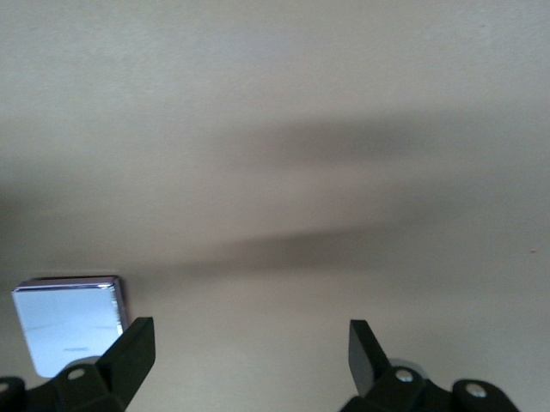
Straight-line distance, pixel (95, 262) to pixel (120, 381), in cm? Reply in plain English.

Measured in 3D, the distance from pixel (95, 262) to pixel (120, 381) is 17.0 centimetres.

Straight-line distance, pixel (290, 327) to pixel (263, 268), in cm? Reply in plain English.

Measured in 3D, the distance from pixel (290, 327) to pixel (263, 268) is 6.2 centimetres.

Straight-line distance, pixel (129, 349) to pixel (294, 341), in cm? Reply in plain English.

Measured in 3D, the distance from pixel (129, 349) to pixel (294, 341) is 19.3 centimetres.

Give me the range from the camera to pixel (95, 262). Report lengths in cm. Reply in plain English.

Pixel (95, 262) is at a depth of 26.2 centimetres.

Which of pixel (294, 341) and pixel (120, 381) is the camera farther from? Reply in plain English.

From the camera's viewpoint, the farther of pixel (294, 341) and pixel (120, 381) is pixel (294, 341).

